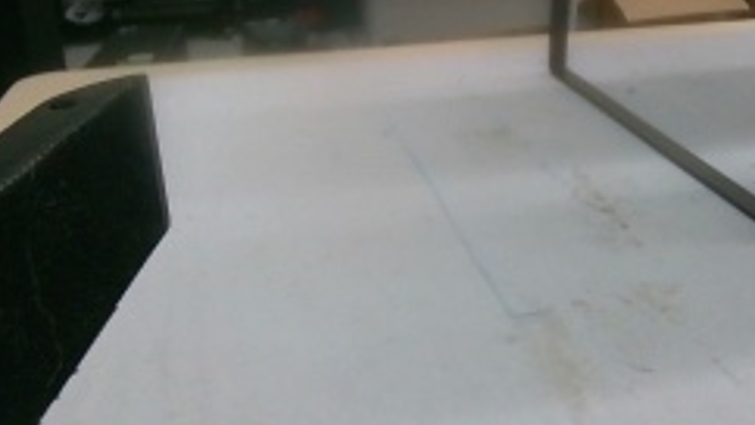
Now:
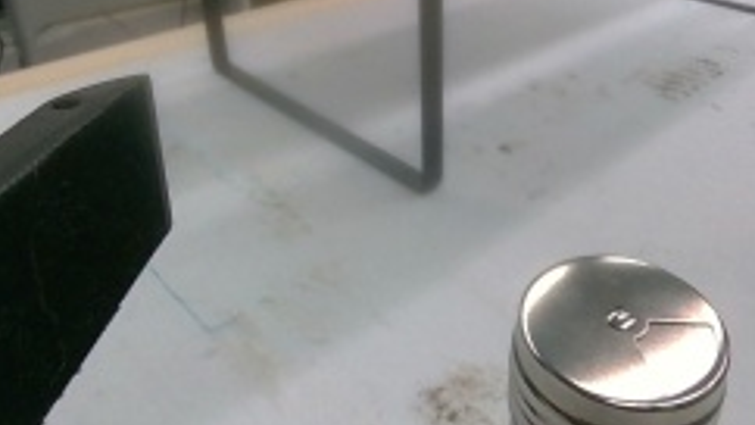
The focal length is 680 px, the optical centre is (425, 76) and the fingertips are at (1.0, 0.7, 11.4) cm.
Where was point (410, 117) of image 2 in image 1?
out of view
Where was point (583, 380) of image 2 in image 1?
out of view
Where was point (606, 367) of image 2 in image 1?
out of view
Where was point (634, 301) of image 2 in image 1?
out of view
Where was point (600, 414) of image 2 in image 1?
out of view
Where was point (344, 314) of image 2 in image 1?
[676, 347]
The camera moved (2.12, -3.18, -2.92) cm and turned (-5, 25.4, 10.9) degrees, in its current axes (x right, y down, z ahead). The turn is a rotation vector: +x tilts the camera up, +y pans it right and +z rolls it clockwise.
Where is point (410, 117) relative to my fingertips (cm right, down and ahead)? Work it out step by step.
Match in image 1: out of view, so can't triangulate
Estimated depth ≈ 37.8 cm
Right of the camera = (x - centre x) × depth / focal length = (410 - 425) × 37.8 / 680 = -0.8 cm
Down from the camera = (y - centre y) × depth / focal length = (117 - 76) × 37.8 / 680 = 2.3 cm
Offset = (right, down, depth) - fingertips = (-0.8, 2.3, 37.8) - (1.0, 0.7, 11.4) = (-1.8, 1.6, 26.4) cm
Would closing now pinch that exact spot? no
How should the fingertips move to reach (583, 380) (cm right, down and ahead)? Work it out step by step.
Match in image 1: out of view, so can't triangulate
Estimated depth ≈ 12.1 cm
Right of the camera = (x - centre x) × depth / focal length = (583 - 425) × 12.1 / 680 = 2.8 cm
Down from the camera = (y - centre y) × depth / focal length = (380 - 76) × 12.1 / 680 = 5.4 cm
Offset = (right, down, depth) - fingertips = (2.8, 5.4, 12.1) - (1.0, 0.7, 11.4) = (1.8, 4.7, 0.7) cm
Would closing now pinch that exact spot? no
